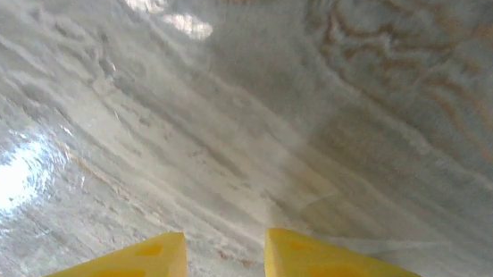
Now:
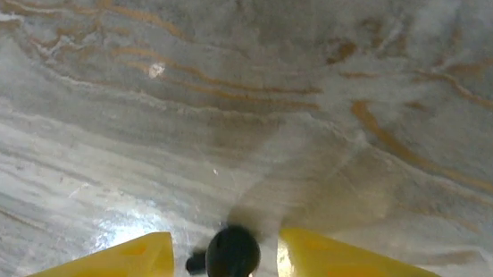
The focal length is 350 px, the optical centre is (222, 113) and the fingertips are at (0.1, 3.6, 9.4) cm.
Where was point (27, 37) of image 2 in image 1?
[330, 11]
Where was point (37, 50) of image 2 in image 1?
[329, 31]
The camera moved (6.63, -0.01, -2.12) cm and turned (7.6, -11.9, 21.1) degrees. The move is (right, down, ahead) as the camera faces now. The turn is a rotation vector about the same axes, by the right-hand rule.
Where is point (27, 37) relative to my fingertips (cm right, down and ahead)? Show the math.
In image 1: (330, 11)
Lens distortion: small
Corrected for the turn = (330, 11) rotated by (-7.6, 11.9, -21.1) degrees = (370, 7)
Disparity in x = 370 - 27 = 343 px
Pixels from centre = 370 - 222 = 148 px
Depth = (focal length * move right - pixels from centre * move ahead) / disparity = (350 * 6.63 - 148 * (-2.12)) / 343 = (2320.5 - (-313.76)) / 343 = 2634.26 / 343 = 7.7 cm
Right of the camera = (x - centre x) * depth / focal length = (27 - 222) * 7.7 / 350 = -4.3 cm
Down from the camera = (y - centre y) * depth / focal length = (37 - 113) * 7.7 / 350 = -1.7 cm
From the fingertips = (right, down, depth) - fingertips = (-4.3, -1.7, 7.7) - (0.1, 3.6, 9.4) = (-4.4, -5.3, -1.7) cm
Between the fingers? no
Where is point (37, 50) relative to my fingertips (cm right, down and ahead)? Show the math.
In image 1: (329, 31)
Lens distortion: small
Corrected for the turn = (329, 31) rotated by (-7.6, 11.9, -21.1) degrees = (377, 25)
Disparity in x = 377 - 37 = 340 px
Pixels from centre = 377 - 222 = 155 px
Depth = (focal length * move right - pixels from centre * move ahead) / disparity = (350 * 6.63 - 155 * (-2.12)) / 340 = (2320.5 - (-328.6)) / 340 = 2649.1 / 340 = 7.8 cm
Right of the camera = (x - centre x) * depth / focal length = (37 - 222) * 7.8 / 350 = -4.1 cm
Down from the camera = (y - centre y) * depth / focal length = (50 - 113) * 7.8 / 350 = -1.4 cm
From the fingertips = (right, down, depth) - fingertips = (-4.1, -1.4, 7.8) - (0.1, 3.6, 9.4) = (-4.2, -5.0, -1.6) cm
Between the fingers? no
